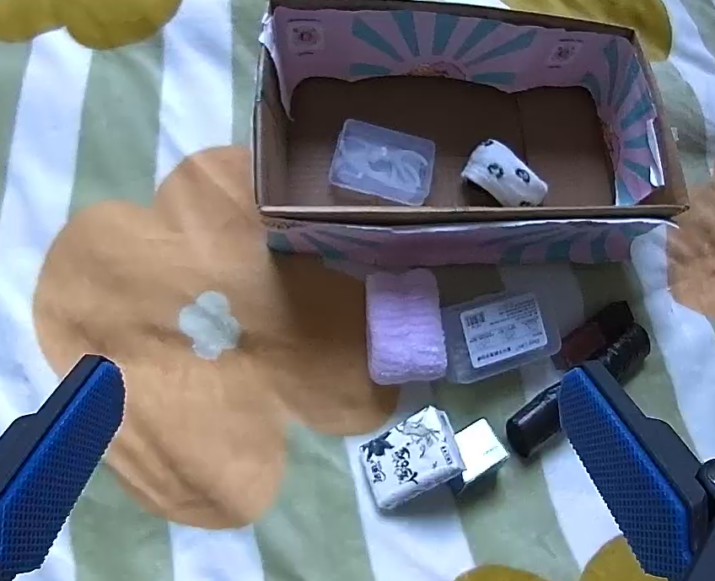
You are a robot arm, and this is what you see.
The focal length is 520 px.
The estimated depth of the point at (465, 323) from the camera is 365 millimetres.
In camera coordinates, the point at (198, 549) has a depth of 314 millimetres.
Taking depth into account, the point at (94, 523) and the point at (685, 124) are 642 millimetres apart.
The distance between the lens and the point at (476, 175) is 407 millimetres.
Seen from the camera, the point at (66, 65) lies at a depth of 395 millimetres.
